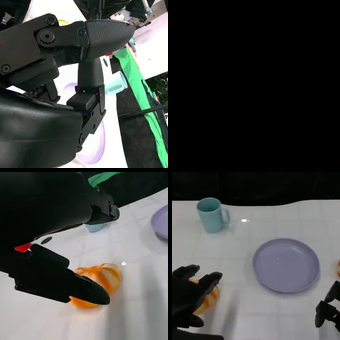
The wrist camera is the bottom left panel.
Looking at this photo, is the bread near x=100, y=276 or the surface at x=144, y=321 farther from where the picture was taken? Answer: bread near x=100, y=276
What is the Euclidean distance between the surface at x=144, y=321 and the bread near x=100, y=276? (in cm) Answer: 9.4
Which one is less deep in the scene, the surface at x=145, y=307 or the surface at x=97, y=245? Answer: surface at x=145, y=307
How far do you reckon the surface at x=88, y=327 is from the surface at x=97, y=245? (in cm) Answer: 24.6
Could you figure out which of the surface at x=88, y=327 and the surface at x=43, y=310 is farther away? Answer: surface at x=43, y=310
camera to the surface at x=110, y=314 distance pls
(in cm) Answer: 21.7
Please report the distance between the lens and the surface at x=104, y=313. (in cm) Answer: 22.3
